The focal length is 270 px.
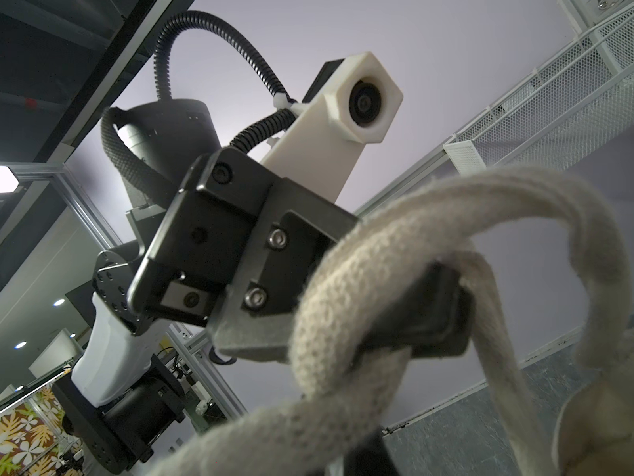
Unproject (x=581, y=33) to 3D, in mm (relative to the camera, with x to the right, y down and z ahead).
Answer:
(421, -304, 389)

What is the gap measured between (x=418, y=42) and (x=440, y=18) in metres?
0.048

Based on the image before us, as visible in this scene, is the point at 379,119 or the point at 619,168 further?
the point at 619,168

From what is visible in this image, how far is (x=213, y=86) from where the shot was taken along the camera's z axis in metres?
0.570

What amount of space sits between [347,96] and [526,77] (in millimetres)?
484

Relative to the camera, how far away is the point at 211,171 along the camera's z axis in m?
0.102

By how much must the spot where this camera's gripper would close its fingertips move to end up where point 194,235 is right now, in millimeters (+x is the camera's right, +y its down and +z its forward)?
(-51, -48, 11)

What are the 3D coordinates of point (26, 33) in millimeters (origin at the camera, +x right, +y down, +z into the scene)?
(-1674, -1108, 1606)

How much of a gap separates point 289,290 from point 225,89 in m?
0.583

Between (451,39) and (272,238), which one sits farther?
(451,39)

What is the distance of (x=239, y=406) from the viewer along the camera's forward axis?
73.5cm

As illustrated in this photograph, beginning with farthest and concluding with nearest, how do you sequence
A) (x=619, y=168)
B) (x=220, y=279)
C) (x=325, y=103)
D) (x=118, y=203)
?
1. (x=118, y=203)
2. (x=619, y=168)
3. (x=325, y=103)
4. (x=220, y=279)

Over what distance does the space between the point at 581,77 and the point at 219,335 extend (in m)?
0.594

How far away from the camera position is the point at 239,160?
10.6 cm

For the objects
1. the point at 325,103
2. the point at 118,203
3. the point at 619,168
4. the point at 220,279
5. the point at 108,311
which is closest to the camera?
the point at 220,279

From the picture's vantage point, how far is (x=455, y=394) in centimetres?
57.3

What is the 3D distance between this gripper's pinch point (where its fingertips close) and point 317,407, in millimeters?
37

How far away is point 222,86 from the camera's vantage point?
56.5 cm

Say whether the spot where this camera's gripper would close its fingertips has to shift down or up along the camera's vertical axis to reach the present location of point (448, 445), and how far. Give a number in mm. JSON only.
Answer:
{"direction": "down", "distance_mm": 287}

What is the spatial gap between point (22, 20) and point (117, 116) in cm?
234.3

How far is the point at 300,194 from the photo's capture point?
102 millimetres

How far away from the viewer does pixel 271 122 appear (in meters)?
0.153

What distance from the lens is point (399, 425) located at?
0.605 meters

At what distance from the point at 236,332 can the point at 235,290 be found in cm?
1.5

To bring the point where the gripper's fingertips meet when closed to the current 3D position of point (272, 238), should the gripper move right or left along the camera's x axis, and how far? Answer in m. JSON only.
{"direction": "left", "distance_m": 0.021}

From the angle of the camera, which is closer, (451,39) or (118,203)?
(451,39)

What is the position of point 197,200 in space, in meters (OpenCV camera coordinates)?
(-0.045, -0.014, 0.104)
